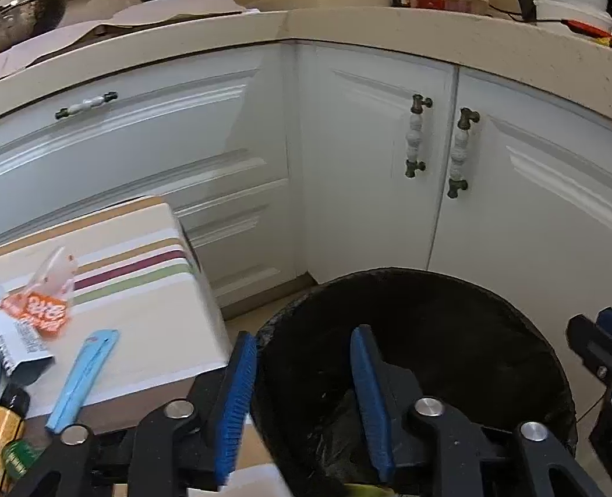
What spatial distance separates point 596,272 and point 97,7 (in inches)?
51.70

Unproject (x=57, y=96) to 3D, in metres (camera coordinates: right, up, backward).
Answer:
(-0.428, 0.265, -0.466)

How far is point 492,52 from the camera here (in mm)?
288

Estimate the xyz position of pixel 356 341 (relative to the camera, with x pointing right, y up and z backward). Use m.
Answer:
(0.016, -0.029, -0.110)

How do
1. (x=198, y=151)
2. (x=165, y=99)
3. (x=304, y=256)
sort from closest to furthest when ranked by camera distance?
(x=165, y=99) < (x=198, y=151) < (x=304, y=256)

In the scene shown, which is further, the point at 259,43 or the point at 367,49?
the point at 259,43

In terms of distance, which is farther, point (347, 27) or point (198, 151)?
point (198, 151)

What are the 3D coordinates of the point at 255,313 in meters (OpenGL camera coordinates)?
(-0.143, -0.186, -0.996)

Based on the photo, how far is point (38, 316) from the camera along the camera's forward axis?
0.199 meters

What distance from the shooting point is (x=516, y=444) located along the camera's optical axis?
0.199ft

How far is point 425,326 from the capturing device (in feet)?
1.175

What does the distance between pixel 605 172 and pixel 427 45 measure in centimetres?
24.9

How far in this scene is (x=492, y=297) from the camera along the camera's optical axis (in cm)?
31.4

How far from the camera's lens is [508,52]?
27.1 cm

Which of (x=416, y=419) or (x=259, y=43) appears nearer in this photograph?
(x=416, y=419)

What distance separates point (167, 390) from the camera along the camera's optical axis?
0.576 feet

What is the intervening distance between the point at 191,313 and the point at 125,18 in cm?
61.8

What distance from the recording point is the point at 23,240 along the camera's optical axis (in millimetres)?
310

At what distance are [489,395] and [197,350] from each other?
0.971 feet

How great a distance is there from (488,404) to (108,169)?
70.8cm

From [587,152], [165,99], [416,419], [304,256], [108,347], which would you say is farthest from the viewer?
[304,256]

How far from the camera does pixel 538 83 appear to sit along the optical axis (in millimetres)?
259

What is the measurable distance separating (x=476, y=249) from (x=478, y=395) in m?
0.202
